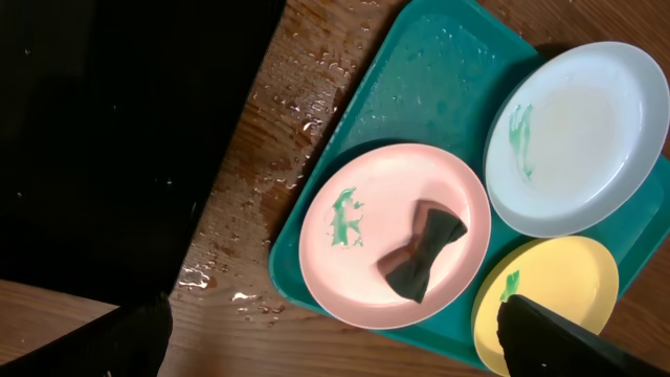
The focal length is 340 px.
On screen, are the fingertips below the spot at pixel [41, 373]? No.
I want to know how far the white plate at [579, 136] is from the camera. 337 mm or so.
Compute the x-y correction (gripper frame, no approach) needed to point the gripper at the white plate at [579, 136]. Shift 243 mm right and 28 mm down.
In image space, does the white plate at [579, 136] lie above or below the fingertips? The white plate at [579, 136] appears above the fingertips in the picture.
